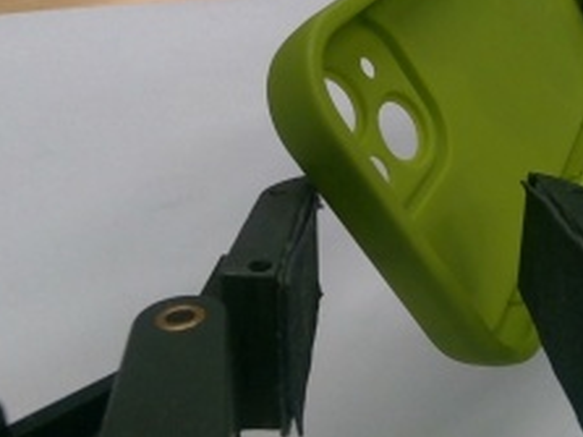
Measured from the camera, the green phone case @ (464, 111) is 0.159 metres away.
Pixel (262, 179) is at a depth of 0.291 metres.
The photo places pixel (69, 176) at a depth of 0.280 metres.
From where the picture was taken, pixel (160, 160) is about 0.295 metres away.
